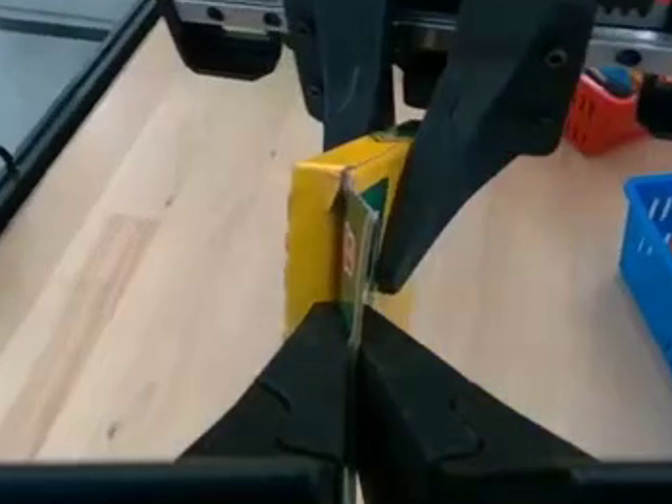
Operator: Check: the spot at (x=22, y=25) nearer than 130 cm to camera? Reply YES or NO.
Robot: NO
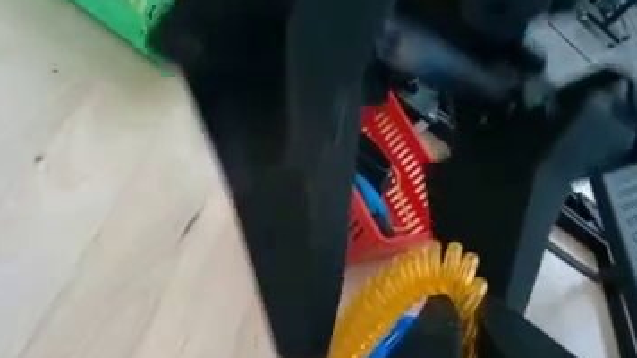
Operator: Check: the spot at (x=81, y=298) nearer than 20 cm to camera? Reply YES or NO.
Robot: NO
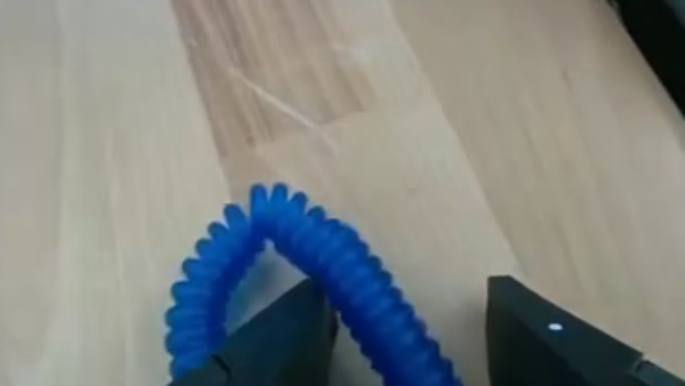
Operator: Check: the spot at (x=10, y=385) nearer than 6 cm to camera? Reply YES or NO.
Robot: NO
